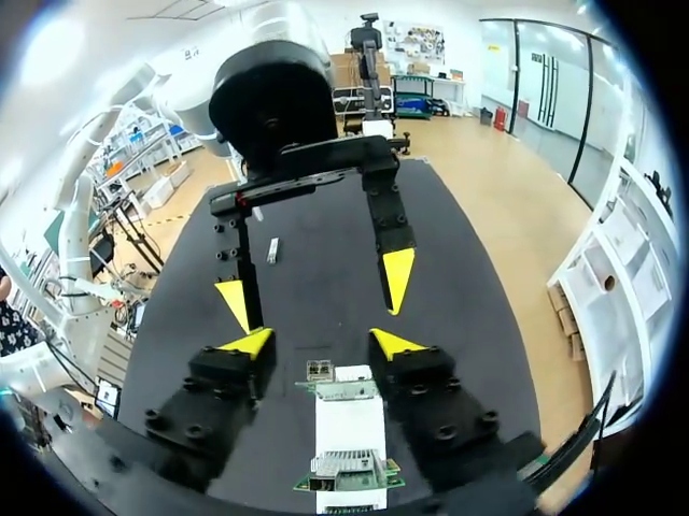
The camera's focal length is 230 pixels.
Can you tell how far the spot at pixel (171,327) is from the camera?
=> 32.1 centimeters
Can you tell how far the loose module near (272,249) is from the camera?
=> 40.7 centimeters
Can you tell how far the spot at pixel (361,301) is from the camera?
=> 32.2 centimeters
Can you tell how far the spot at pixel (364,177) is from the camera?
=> 13.6 centimeters
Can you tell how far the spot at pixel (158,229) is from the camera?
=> 197.2 centimeters
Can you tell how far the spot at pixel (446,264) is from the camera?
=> 34.0 centimeters
